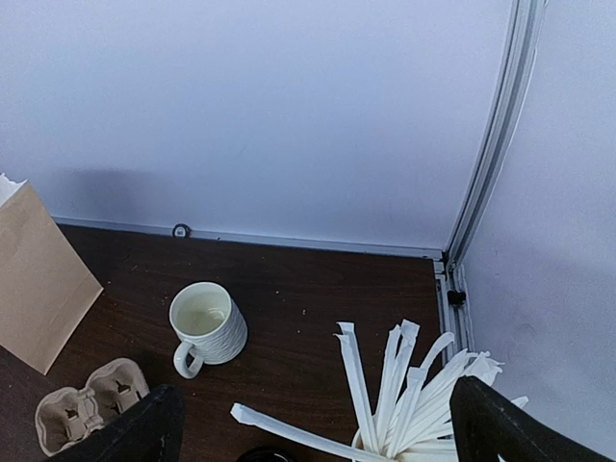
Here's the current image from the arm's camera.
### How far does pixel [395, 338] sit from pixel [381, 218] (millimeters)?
336 millimeters.

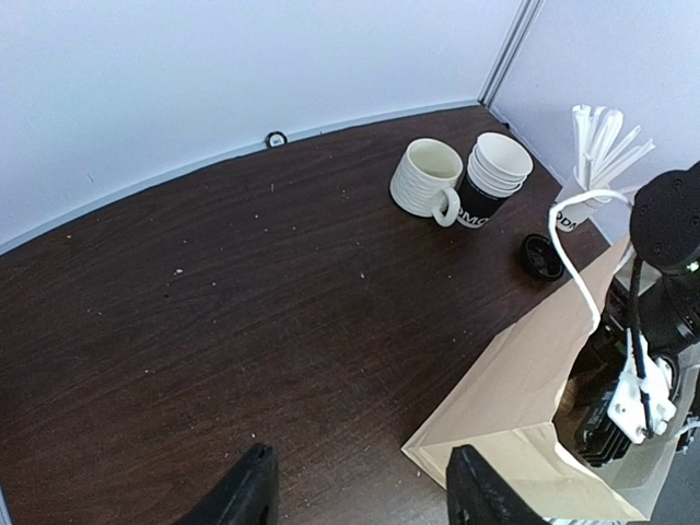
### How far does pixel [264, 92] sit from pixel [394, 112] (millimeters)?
297 millimeters.

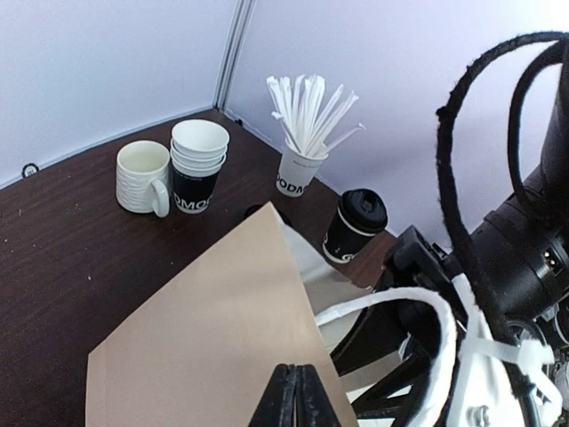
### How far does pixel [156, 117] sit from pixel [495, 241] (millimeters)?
764 millimeters.

